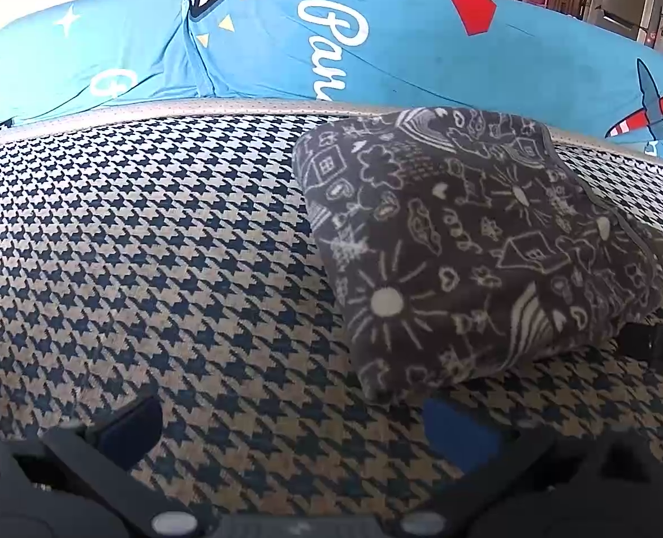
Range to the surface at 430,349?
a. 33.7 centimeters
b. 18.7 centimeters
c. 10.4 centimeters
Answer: b
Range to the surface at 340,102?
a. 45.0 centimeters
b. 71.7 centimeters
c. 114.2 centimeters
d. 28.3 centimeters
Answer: a
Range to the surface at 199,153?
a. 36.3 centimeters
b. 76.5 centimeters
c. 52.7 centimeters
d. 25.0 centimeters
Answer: a
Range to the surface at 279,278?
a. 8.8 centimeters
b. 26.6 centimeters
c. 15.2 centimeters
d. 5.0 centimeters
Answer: b
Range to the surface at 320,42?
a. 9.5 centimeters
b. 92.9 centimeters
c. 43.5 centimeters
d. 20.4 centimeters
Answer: c
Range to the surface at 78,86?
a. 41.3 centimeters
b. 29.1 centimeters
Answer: a
